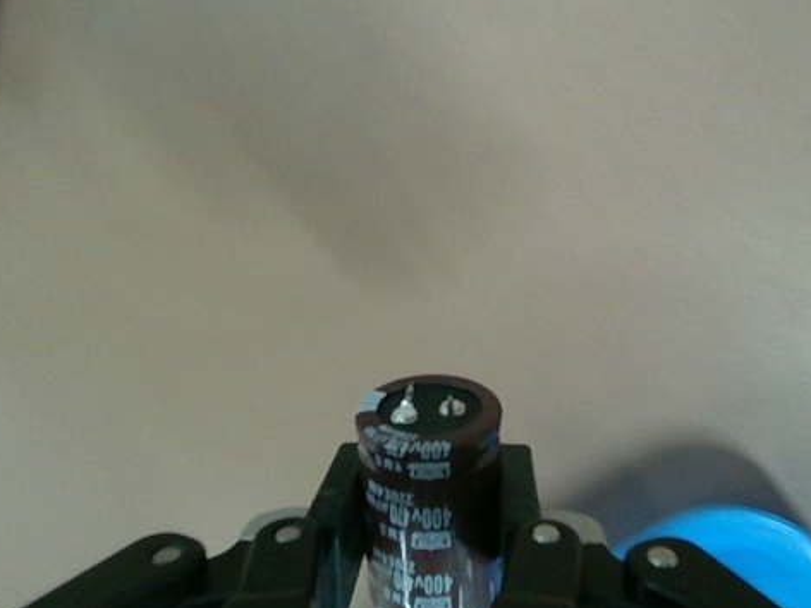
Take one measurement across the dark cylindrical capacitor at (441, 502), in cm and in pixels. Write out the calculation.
True size ~ 2.6 cm
Opposite edges: (366, 502), (499, 502)
Size in pixels = 499 - 366 = 133 px
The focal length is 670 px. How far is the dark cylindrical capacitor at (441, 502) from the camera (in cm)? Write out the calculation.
Distance from the camera = focal length * true size / size in pixels = 670 * 2.6 / 133 = 13.1 cm
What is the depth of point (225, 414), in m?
0.294
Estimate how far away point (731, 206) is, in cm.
24.0
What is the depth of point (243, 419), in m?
0.294
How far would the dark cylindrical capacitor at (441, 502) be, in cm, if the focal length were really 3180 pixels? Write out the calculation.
Distance from the camera = focal length * true size / size in pixels = 3180 * 2.6 / 133 = 62.2 cm
